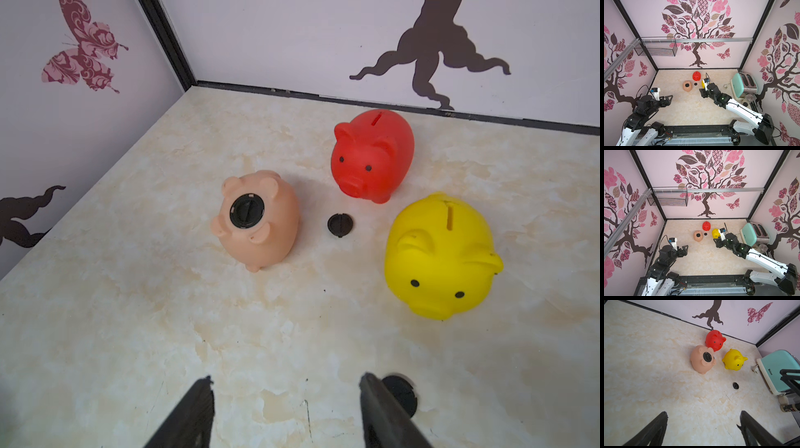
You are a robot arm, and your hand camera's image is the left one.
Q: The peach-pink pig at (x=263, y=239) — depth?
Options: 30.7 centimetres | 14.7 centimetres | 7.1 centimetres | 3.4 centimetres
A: 30.7 centimetres
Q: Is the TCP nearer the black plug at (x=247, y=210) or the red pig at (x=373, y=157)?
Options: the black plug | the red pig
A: the black plug
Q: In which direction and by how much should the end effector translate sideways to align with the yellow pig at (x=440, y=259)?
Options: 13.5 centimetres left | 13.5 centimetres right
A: 13.5 centimetres right
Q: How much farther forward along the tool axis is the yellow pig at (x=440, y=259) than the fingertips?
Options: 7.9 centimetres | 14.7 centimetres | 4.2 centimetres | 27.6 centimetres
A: 14.7 centimetres
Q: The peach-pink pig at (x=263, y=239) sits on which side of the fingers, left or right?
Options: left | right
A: left
